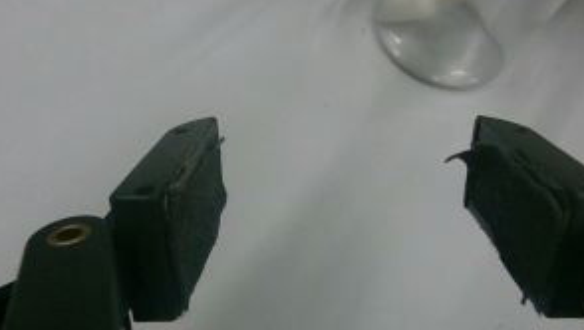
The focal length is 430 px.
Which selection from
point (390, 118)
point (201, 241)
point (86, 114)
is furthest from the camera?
point (390, 118)

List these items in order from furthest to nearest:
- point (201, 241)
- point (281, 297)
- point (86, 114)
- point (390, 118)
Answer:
point (390, 118)
point (86, 114)
point (281, 297)
point (201, 241)

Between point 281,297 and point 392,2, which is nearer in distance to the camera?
point 281,297

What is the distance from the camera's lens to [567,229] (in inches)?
2.72

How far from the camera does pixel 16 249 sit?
0.159m

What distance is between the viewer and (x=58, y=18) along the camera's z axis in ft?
0.680

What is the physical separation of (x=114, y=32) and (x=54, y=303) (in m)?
0.177

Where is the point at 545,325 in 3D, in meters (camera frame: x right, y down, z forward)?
(0.104, 0.066, 0.172)

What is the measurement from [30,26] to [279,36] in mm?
115

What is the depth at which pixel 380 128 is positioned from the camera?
0.672ft

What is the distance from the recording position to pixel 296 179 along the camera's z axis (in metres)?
0.186

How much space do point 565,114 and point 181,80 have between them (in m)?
0.202

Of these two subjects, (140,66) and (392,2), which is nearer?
(140,66)

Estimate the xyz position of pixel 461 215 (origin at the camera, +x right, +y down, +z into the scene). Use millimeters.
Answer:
(76, 23, 189)

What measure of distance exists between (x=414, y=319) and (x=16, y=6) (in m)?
0.225

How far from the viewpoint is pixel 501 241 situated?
3.43 inches

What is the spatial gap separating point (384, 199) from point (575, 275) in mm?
116

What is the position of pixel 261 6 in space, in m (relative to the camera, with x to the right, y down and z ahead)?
(-0.016, -0.084, 0.229)

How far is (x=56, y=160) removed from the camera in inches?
6.93

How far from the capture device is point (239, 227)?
0.570 feet

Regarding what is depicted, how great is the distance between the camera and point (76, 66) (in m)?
0.197

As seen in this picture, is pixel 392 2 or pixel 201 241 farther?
pixel 392 2

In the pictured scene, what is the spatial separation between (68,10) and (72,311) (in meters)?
0.194
